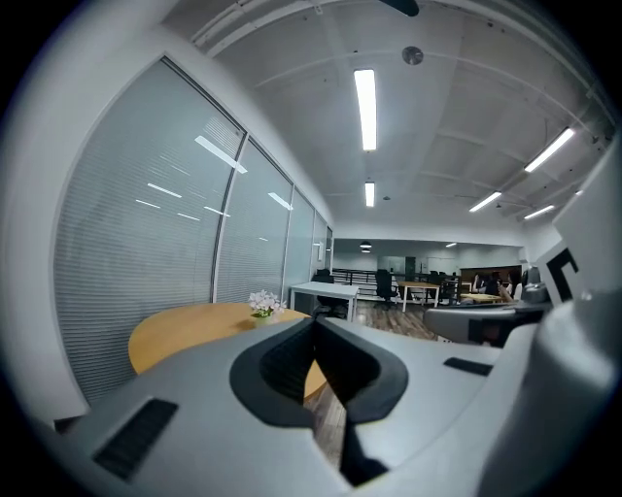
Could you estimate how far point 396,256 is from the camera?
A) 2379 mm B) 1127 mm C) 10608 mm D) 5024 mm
D
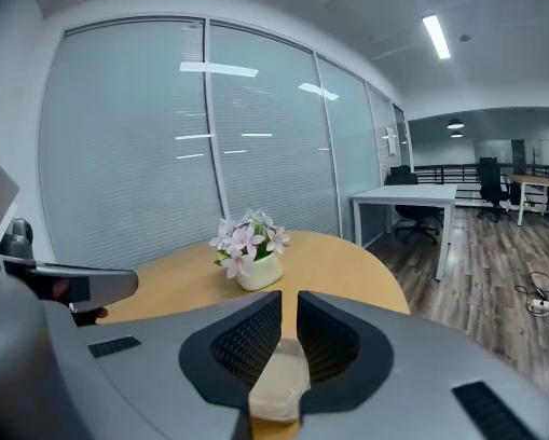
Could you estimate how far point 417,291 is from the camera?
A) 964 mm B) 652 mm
A
